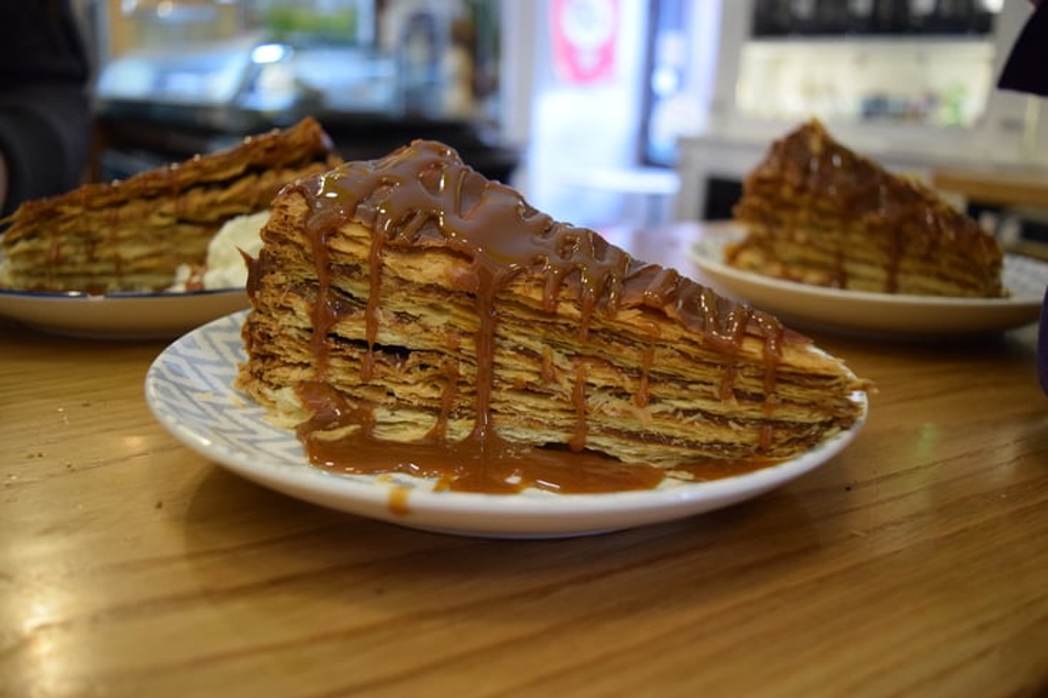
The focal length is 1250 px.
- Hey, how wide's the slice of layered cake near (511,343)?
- about 2.9 inches
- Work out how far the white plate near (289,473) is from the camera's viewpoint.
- about 10.8 inches
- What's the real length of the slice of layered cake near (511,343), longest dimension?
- about 6.4 inches
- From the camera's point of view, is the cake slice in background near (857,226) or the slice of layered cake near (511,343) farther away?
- the cake slice in background
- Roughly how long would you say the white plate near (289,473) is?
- about 6.1 inches
